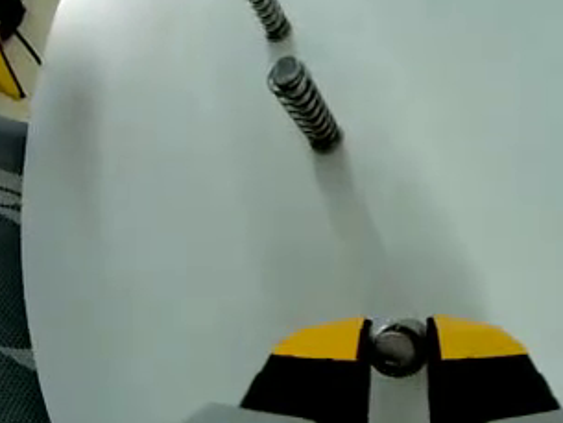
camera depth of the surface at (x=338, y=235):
0.166 meters
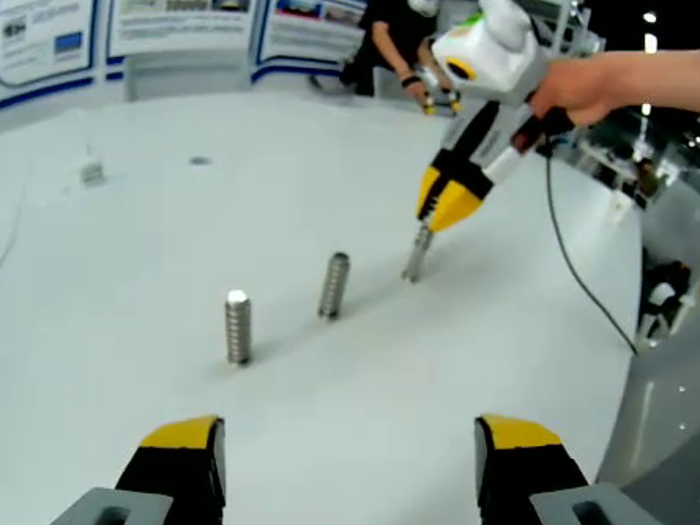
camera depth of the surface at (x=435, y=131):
0.967 meters
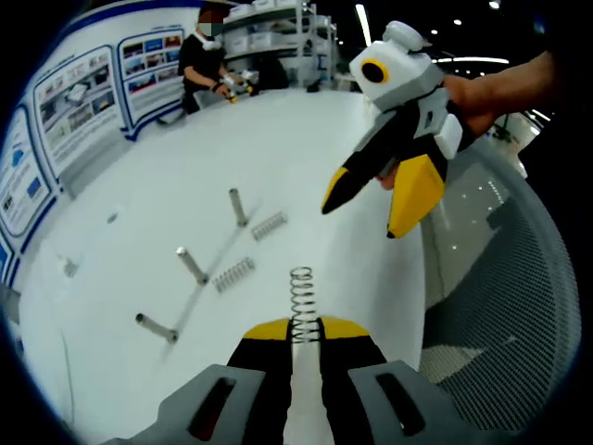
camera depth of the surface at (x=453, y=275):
0.201 meters
